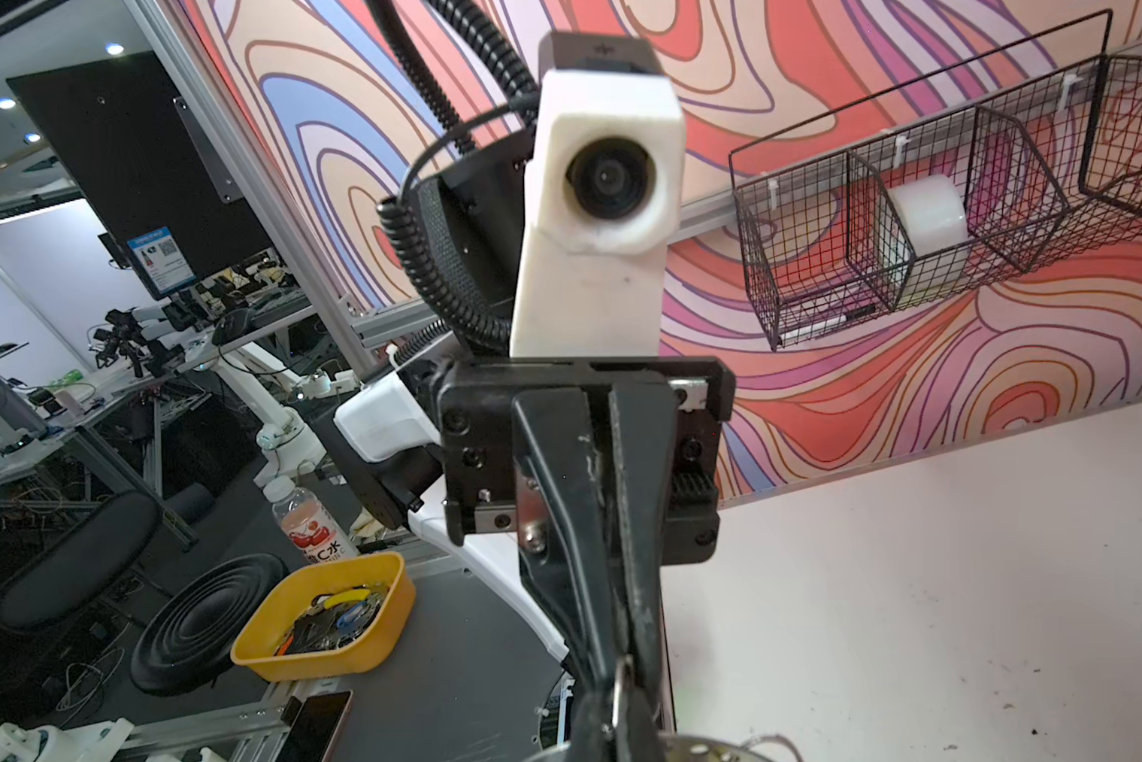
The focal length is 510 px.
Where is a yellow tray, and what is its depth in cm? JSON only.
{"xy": [316, 580], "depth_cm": 81.0}
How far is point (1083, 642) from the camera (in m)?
0.47
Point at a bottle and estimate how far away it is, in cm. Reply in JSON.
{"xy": [301, 514], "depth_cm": 80.4}
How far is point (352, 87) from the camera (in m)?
0.52
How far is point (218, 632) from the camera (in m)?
1.09
